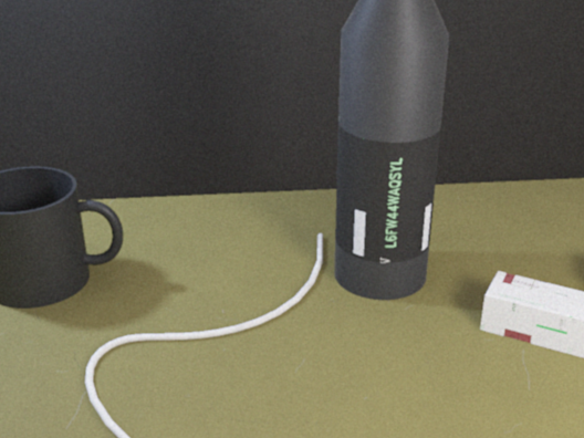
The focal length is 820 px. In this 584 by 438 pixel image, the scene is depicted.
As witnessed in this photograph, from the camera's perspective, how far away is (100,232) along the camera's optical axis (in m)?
0.845

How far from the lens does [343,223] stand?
2.375 feet

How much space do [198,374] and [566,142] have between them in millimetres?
855

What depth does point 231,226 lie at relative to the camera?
2.812ft

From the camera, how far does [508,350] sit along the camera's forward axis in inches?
26.41

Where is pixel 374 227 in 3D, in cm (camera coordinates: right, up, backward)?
(7.1, -0.7, -70.2)

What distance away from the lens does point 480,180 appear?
4.277 ft

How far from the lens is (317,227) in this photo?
0.855 m

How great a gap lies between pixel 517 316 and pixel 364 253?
142 mm

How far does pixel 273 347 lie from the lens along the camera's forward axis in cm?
67.7

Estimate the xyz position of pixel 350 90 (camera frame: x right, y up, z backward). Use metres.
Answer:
(0.047, 0.104, -0.661)

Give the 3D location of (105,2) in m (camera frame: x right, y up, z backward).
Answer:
(-0.248, 0.289, -1.115)

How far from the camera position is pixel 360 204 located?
0.698 meters

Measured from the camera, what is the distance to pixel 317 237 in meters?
0.830

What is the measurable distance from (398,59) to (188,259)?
0.979ft

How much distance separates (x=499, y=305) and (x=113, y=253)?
345 mm
